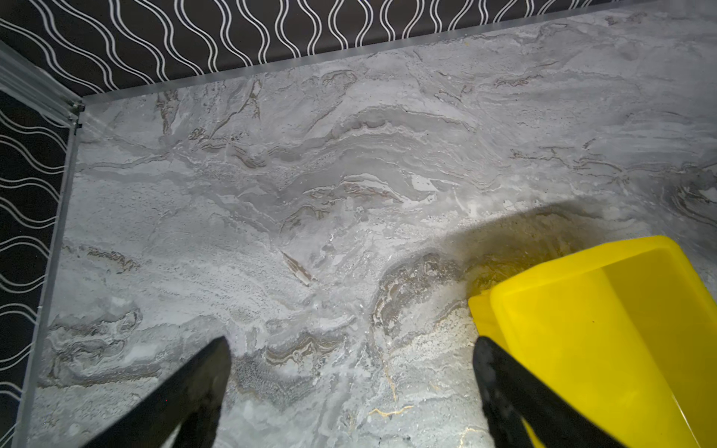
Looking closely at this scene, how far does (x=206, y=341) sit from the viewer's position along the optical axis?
10.92 inches

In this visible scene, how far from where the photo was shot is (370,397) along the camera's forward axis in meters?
0.257

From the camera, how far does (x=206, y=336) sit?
27.9cm

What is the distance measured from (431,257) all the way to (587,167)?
0.792 feet

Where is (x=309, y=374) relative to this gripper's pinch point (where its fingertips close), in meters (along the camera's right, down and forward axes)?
(-0.046, 0.109, 0.171)

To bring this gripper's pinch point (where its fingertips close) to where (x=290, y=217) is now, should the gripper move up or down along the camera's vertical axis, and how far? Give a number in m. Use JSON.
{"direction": "up", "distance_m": 0.045}

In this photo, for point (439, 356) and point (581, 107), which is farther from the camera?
point (581, 107)

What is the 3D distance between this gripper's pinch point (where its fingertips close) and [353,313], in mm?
196

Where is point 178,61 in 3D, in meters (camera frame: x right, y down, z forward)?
(-0.279, -0.225, 0.399)

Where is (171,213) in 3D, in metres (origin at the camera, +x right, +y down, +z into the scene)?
(-0.237, 0.001, 0.326)

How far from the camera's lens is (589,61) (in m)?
0.383

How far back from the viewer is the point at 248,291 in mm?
292

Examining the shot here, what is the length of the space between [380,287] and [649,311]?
26.7cm

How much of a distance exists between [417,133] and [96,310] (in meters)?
0.447

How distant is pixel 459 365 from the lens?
0.865 ft

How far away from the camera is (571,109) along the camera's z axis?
0.358 meters

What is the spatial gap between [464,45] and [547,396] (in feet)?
1.520

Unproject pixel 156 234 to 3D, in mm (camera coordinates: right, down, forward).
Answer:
(-250, 26, 317)

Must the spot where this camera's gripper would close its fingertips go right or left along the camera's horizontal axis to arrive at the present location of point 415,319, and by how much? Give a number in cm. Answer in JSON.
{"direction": "right", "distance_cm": 6.9}

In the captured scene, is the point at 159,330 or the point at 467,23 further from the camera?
the point at 467,23

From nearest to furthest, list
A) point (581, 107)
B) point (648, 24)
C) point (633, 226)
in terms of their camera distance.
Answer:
1. point (633, 226)
2. point (581, 107)
3. point (648, 24)

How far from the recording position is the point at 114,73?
39.6cm

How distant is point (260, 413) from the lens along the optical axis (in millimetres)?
255

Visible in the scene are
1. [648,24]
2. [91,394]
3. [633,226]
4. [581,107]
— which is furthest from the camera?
[648,24]

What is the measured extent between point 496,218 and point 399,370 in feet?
0.663

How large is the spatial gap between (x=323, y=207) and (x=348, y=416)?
0.214 meters
